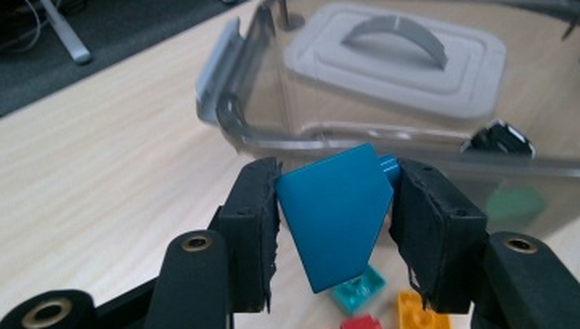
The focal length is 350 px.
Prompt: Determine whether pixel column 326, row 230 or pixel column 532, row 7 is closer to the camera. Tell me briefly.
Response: Closer: pixel column 326, row 230

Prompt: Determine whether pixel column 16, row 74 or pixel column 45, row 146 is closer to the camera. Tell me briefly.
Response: Closer: pixel column 45, row 146

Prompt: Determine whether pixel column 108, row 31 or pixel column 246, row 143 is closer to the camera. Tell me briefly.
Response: Closer: pixel column 246, row 143

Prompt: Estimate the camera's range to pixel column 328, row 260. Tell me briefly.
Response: 9.5 cm from the camera.

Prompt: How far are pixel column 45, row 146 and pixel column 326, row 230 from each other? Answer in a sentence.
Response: It's about 37.1 cm.

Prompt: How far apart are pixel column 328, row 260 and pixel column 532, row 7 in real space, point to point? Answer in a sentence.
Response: I'd say 25.8 cm.

